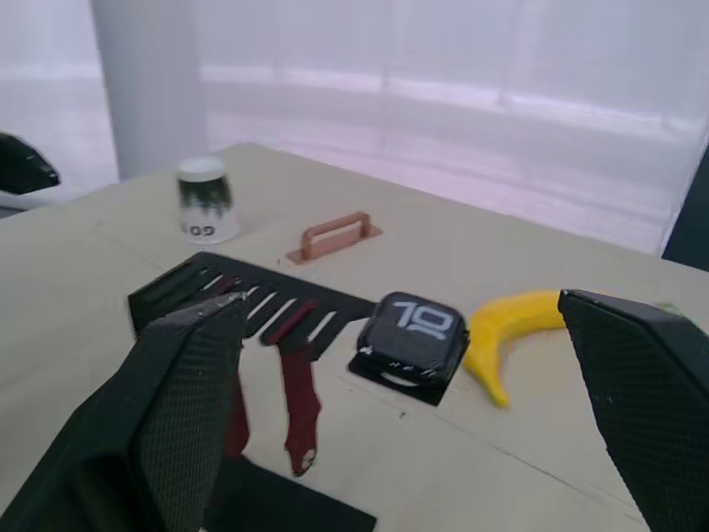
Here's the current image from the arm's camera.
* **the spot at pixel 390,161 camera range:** 911 millimeters
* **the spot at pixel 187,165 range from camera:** 576 millimeters
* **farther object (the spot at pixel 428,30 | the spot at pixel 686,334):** The spot at pixel 428,30
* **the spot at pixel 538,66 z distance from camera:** 699 millimeters
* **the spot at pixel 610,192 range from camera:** 719 millimeters
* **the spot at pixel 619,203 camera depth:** 719 millimeters
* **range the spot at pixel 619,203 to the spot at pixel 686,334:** 749 millimeters
